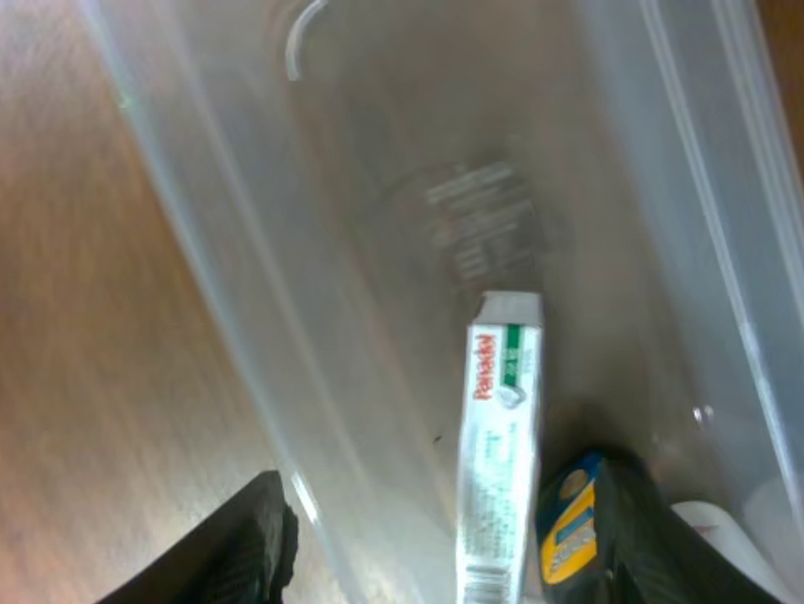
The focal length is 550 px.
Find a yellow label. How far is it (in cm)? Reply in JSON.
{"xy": [572, 525], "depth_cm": 19.3}
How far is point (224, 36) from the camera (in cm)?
22.2
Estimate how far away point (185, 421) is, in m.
0.260
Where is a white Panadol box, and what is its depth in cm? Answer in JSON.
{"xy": [498, 441], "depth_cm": 18.2}
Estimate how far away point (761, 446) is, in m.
0.229
